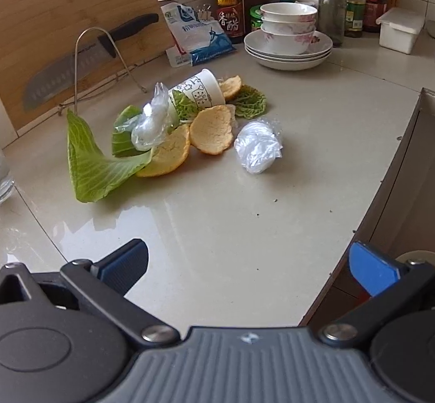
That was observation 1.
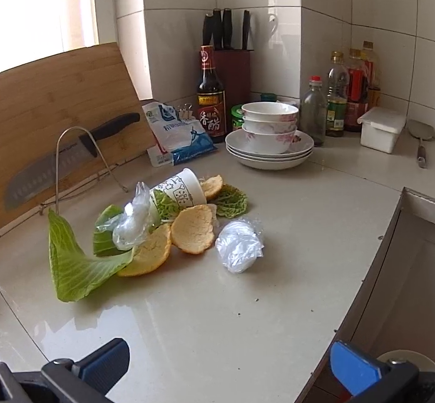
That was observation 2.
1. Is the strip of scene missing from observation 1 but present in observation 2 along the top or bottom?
Top.
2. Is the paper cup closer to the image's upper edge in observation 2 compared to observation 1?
No.
